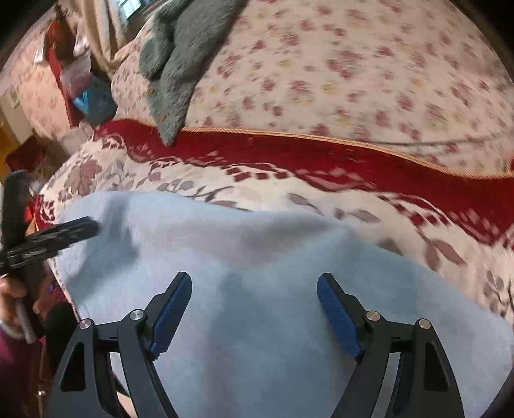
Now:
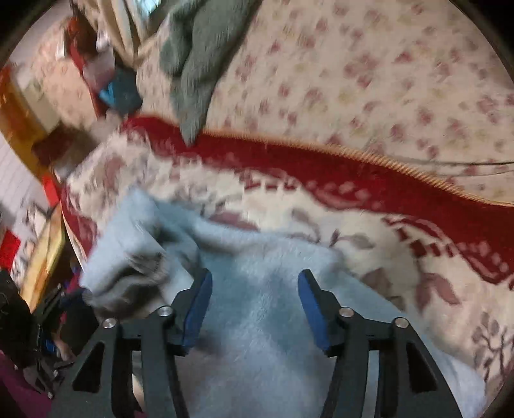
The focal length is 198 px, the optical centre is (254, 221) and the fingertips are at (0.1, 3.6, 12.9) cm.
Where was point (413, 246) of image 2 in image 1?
[413, 218]
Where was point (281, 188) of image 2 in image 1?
[272, 176]
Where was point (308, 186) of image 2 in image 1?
[299, 172]
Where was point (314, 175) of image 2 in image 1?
[304, 162]
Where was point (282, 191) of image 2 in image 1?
[274, 179]
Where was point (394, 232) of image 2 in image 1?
[394, 207]
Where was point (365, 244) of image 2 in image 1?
[369, 219]
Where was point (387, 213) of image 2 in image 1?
[379, 191]
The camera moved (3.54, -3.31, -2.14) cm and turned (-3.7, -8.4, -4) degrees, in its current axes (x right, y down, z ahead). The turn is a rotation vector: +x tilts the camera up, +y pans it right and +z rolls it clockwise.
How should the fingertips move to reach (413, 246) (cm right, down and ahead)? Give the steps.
Same point in image 1: (413, 218)
Lens distortion: too large to triangulate
Depth by eye ≈ 19.1 cm
Right of the camera ≈ 20.3 cm
Down from the camera ≈ 3.2 cm
From the fingertips = (right, down, depth) − fingertips = (20.3, 3.2, 19.1) − (0.1, 3.6, 12.9) = (20.2, -0.4, 6.2) cm
Would the fingertips close on that exact spot? no
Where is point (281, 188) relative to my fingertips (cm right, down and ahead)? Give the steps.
Same point in image 1: (272, 176)
Lens distortion: small
Without the rotation = (272, 176) rotated by (3.7, 8.4, 4) degrees = (306, 163)
Shift in x = 306 − 281 = 25 px
Pixels from centre = 306 − 254 = 52 px
Depth = (focal length × move right − pixels from centre × move ahead) ÷ shift = (198 × 3.54 − 52 × (-2.14)) ÷ 25 = (700.92 − (-111.28)) ÷ 25 = 812.2 ÷ 25 = 32.5 cm
Right of the camera = (x − centre x) × depth ÷ focal length = (281 − 254) × 32.5 ÷ 198 = 4.4 cm
Down from the camera = (y − centre y) × depth ÷ focal length = (188 − 221) × 32.5 ÷ 198 = -5.4 cm
From the fingertips = (right, down, depth) − fingertips = (4.4, -5.4, 32.5) − (0.1, 3.6, 12.9) = (4.3, -9.0, 19.6) cm
Would the fingertips close on that exact spot? no
